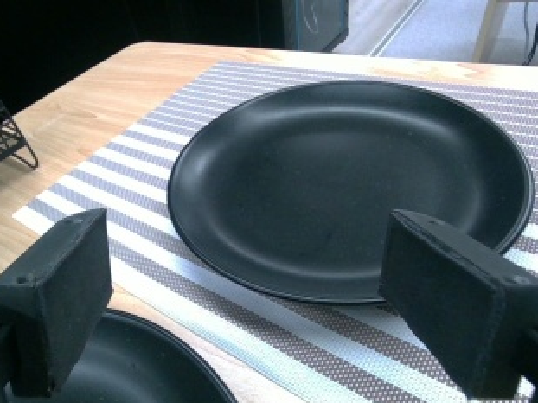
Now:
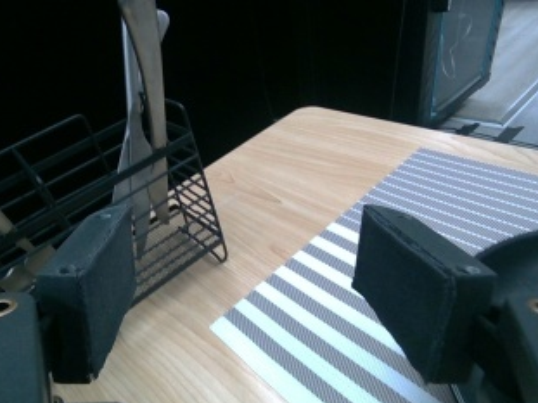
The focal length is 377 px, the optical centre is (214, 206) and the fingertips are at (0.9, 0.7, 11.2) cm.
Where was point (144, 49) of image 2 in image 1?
out of view
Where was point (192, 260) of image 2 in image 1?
out of view
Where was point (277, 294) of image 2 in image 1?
[76, 182]
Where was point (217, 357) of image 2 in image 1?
[14, 235]
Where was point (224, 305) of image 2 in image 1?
[28, 198]
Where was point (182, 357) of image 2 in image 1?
out of view
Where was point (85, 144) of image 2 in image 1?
out of view
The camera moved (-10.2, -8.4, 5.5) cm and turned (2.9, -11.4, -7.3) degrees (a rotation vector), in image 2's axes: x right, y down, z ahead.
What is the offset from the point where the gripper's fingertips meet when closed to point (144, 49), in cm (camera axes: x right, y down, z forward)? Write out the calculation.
Match in image 1: out of view, so can't triangulate
Estimated depth ≈ 18.0 cm
Right of the camera = (x − centre x) × depth ÷ focal length = (144 − 214) × 18.0 ÷ 377 = -3.3 cm
Down from the camera = (y − centre y) × depth ÷ focal length = (49 − 206) × 18.0 ÷ 377 = -7.5 cm
From the fingertips = (right, down, depth) − fingertips = (-3.3, -7.5, 18.0) − (0.9, 0.7, 11.2) = (-4.2, -8.2, 6.8) cm
Between the fingers? no
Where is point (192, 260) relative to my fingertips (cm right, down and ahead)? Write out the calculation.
Match in image 1: out of view, so can't triangulate
Estimated depth ≈ 30.3 cm
Right of the camera = (x − centre x) × depth ÷ focal length = (192 − 214) × 30.3 ÷ 377 = -1.8 cm
Down from the camera = (y − centre y) × depth ÷ focal length = (260 − 206) × 30.3 ÷ 377 = 4.3 cm
From the fingertips = (right, down, depth) − fingertips = (-1.8, 4.3, 30.3) − (0.9, 0.7, 11.2) = (-2.7, 3.6, 19.1) cm
Between the fingers? no
